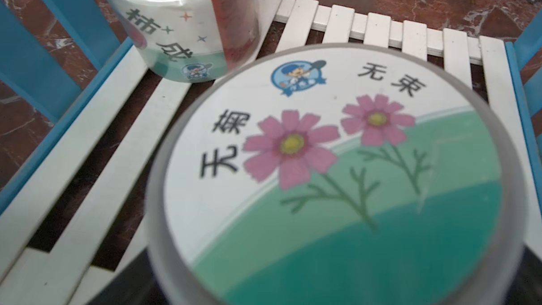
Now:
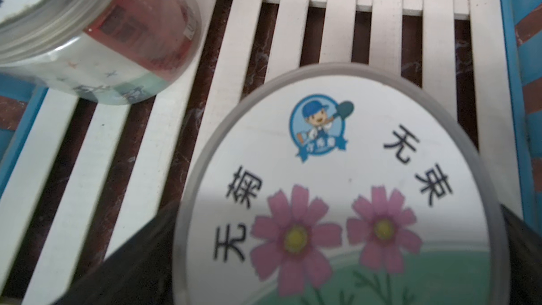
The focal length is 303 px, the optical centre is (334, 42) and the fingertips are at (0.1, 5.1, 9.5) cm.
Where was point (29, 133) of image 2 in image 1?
[94, 95]
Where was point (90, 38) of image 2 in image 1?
out of view
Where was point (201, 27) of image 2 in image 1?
[259, 36]
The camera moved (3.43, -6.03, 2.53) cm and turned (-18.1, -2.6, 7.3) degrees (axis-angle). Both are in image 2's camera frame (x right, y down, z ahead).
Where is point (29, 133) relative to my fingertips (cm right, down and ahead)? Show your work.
Same point in image 1: (94, 95)
Lens distortion: small
With the camera's turn undone = (94, 95) rotated by (18.1, 2.6, -7.3) degrees = (122, 26)
Parallax in y = 26 - 133 = -107 px
Pixels from centre = 26 - 42 = -16 px
Depth = (focal length * move down - pixels from centre * move ahead) / parallax = (303 * (-6.03) - (-16) * 2.53) / (-107) = (-1827.09 - (-40.48)) / (-107) = -1786.61 / (-107) = 16.7 cm
Right of the camera ~ -16.9 cm
Down from the camera ~ 4.7 cm
From the fingertips = (right, down, depth) - fingertips = (-16.9, 4.7, 16.7) - (0.1, 5.1, 9.5) = (-17.0, -0.4, 7.2) cm
Between the fingers? no
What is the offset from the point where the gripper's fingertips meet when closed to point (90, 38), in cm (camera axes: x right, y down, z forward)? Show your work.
Same point in image 1: out of view, so can't triangulate
Depth ~ 12.0 cm
Right of the camera = (x - centre x) * depth / focal length = (90 - 334) * 12.0 / 303 = -9.7 cm
Down from the camera = (y - centre y) * depth / focal length = (38 - 42) * 12.0 / 303 = -0.2 cm
From the fingertips = (right, down, depth) - fingertips = (-9.7, -0.2, 12.0) - (0.1, 5.1, 9.5) = (-9.8, -5.3, 2.5) cm
Between the fingers? no
